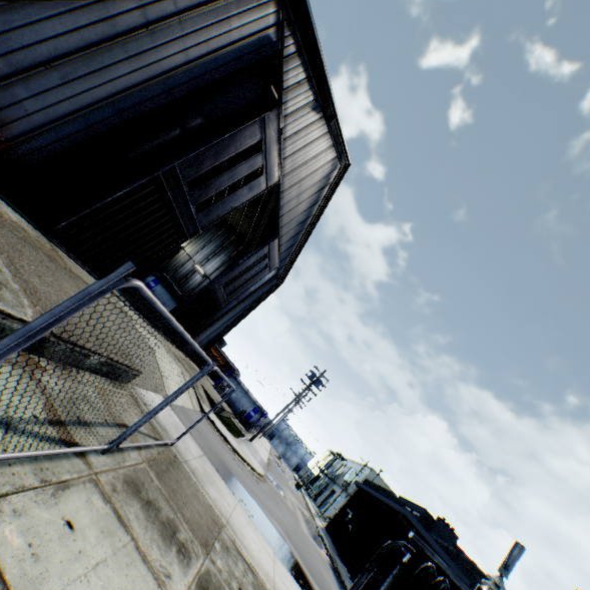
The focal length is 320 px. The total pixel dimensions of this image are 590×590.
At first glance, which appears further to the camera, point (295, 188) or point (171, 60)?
point (295, 188)

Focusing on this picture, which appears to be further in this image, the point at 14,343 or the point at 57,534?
the point at 57,534

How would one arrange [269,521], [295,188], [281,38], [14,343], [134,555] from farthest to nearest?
[295,188], [269,521], [281,38], [134,555], [14,343]

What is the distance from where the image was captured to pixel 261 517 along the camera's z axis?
13075mm

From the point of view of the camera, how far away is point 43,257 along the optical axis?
27.9 ft

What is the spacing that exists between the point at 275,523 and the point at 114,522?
13.0 metres

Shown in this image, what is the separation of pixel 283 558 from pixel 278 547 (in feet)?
1.78

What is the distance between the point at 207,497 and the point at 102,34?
1205 centimetres

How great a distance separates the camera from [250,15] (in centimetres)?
1042

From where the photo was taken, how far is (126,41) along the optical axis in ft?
28.4

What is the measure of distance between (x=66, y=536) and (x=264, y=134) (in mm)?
14963

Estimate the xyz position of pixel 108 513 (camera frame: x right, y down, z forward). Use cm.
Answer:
(-246, 288, 426)

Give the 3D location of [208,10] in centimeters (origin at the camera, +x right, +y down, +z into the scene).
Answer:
(-253, -836, 947)

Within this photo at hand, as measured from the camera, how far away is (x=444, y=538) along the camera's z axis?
95.6ft

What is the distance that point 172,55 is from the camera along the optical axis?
9.70 meters

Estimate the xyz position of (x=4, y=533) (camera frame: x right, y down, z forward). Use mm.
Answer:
(-2521, 2068, 2821)

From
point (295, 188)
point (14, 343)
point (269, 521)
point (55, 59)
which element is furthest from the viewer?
point (295, 188)

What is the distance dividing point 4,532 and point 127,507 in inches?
86.6

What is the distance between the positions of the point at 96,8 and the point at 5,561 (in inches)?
420

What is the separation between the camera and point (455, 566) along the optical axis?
69.4 feet

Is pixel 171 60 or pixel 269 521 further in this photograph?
pixel 269 521

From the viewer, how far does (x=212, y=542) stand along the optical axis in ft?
21.4

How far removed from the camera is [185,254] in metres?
33.2
